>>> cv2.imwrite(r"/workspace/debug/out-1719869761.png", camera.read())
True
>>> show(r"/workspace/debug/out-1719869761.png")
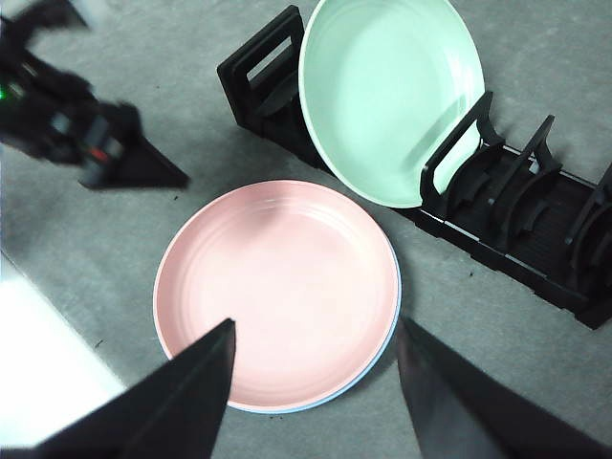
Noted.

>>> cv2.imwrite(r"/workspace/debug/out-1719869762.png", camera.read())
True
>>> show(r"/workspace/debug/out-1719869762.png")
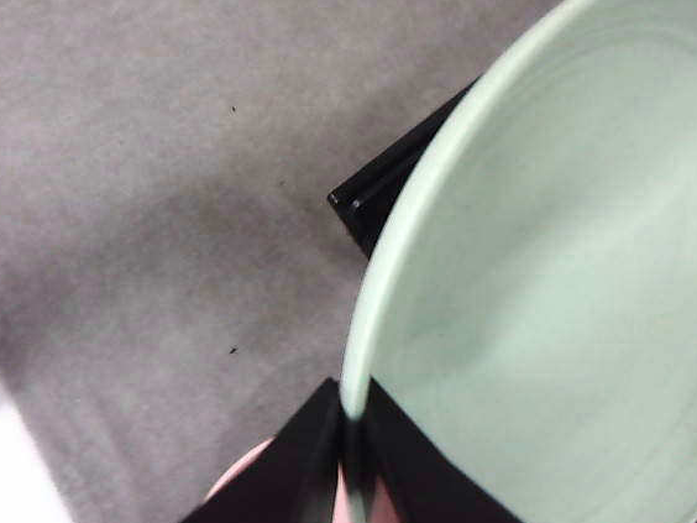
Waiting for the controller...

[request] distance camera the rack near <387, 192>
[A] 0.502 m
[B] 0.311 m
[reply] B
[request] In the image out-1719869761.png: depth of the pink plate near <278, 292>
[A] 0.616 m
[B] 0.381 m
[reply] B
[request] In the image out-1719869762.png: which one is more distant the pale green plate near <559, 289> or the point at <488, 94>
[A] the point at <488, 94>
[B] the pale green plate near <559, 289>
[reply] B
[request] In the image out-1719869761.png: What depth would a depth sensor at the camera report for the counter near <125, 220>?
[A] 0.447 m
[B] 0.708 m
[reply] A
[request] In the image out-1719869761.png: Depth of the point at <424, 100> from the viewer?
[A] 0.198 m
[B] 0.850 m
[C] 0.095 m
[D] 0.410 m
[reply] D
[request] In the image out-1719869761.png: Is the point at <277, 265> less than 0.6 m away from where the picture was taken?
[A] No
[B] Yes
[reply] B
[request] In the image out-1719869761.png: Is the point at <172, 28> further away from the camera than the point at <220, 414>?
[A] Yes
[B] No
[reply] A
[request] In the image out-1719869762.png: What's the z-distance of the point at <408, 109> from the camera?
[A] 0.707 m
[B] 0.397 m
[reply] B
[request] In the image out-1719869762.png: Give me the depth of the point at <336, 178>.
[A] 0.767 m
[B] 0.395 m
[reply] B
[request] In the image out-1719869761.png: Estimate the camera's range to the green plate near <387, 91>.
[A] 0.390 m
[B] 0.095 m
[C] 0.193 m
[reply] A
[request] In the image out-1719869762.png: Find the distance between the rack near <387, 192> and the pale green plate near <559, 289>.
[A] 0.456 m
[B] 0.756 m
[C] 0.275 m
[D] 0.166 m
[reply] D
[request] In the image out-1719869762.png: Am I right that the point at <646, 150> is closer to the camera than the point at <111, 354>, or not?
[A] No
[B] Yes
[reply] B
